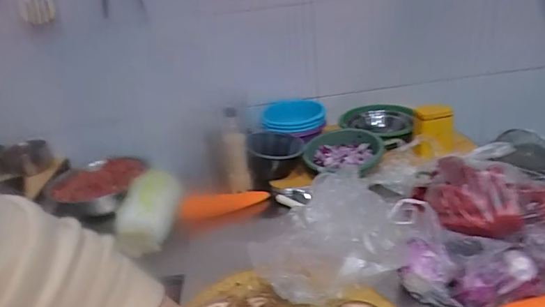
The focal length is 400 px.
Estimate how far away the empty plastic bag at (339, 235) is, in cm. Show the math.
Edges: (281, 297), (382, 199)
Actual span ≈ 23.2 cm
Apparent span = √((382 - 281)² + (297 - 199)²) = 141 px
Distance = focal length · actual span / apparent span = 400 · 23.2 / 141 = 65.8 cm
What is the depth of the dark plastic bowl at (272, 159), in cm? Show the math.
Edges: (247, 148), (303, 148)
Actual span ≈ 15.5 cm
Apparent span = 303 - 247 = 56 px
Distance = focal length · actual span / apparent span = 400 · 15.5 / 56 = 110.7 cm
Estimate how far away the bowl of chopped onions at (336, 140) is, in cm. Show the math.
Edges: (303, 149), (384, 150)
Actual span ≈ 21.1 cm
Apparent span = √((384 - 303)² + (150 - 149)²) = 81 px
Distance = focal length · actual span / apparent span = 400 · 21.1 / 81 = 104.2 cm
